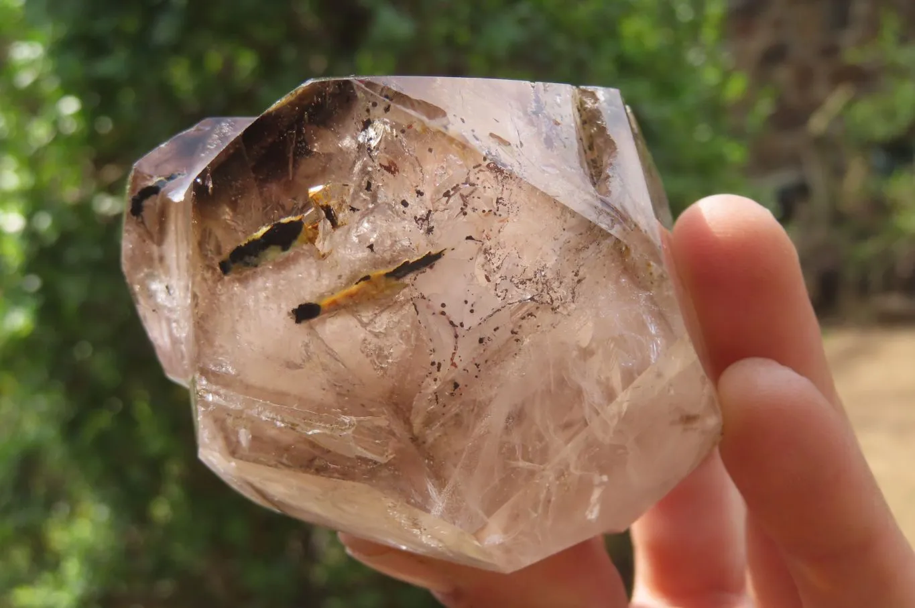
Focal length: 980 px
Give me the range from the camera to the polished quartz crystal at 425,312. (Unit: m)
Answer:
About 0.115 meters from the camera.
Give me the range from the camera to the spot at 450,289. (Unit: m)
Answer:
About 0.114 meters from the camera.
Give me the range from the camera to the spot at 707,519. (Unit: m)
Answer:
About 0.169 meters from the camera.
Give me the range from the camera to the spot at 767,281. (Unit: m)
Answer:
About 0.141 meters from the camera.
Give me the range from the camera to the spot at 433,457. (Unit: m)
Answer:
About 0.119 meters from the camera.
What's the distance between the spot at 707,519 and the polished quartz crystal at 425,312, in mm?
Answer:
80 millimeters
